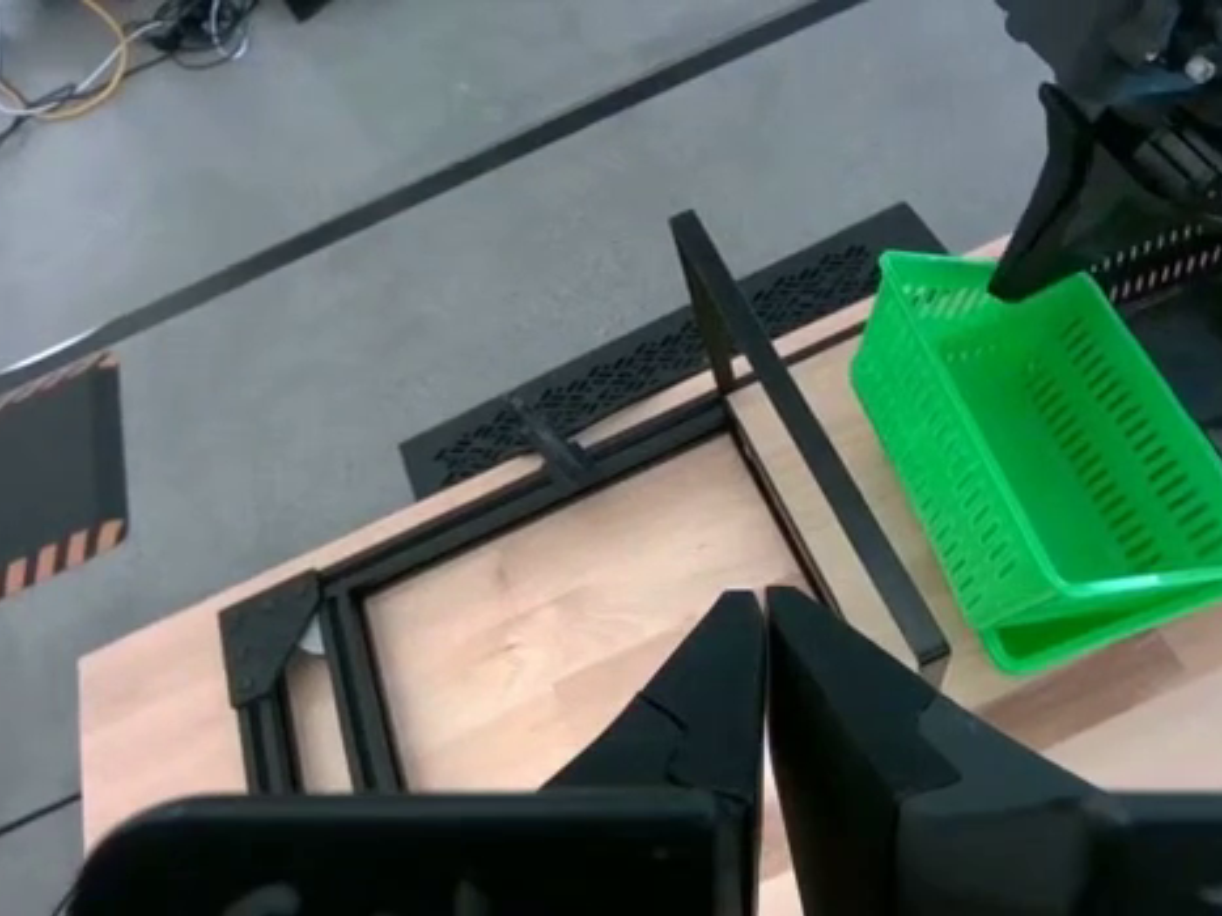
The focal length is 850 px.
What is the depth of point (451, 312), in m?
1.73
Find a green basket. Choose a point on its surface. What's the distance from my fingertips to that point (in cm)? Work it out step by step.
Where the fingertips would meet: at (756, 628), depth ≈ 11.0 cm
Green basket: at (1092, 519), depth ≈ 36.4 cm
Forward = object depth − fingertip depth = 36.4 − 11.0 = 25.4 cm
Right of the fingertips ≈ 16.8 cm
Down from the fingertips ≈ -0.2 cm
Total distance = √(forward² + right² + down²) = √(25.4² + 16.8² + (-0.2)²) = 30.5 cm
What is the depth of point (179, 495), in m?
1.66
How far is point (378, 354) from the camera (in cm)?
172.2
